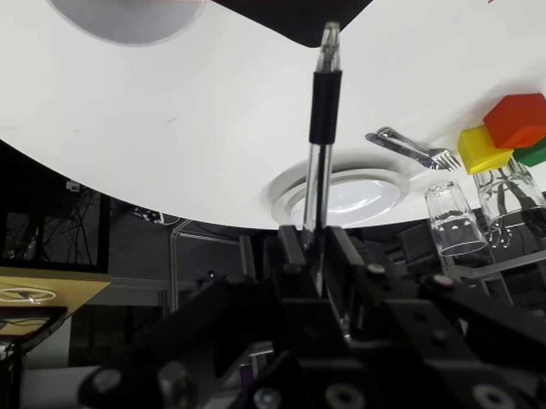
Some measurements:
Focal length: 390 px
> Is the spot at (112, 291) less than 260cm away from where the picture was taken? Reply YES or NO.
NO
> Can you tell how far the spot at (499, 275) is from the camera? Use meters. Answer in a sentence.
The depth of the spot at (499, 275) is 3.215m.
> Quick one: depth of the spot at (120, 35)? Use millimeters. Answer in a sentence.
In this image, the depth of the spot at (120, 35) is roughly 225mm.
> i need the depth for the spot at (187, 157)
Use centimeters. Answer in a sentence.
The spot at (187, 157) lies at roughly 53.5cm from the camera.
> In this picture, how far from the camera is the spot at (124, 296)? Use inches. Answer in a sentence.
Relative to the camera, the spot at (124, 296) sits at a depth of 140.2in.
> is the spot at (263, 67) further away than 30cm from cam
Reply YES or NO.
YES
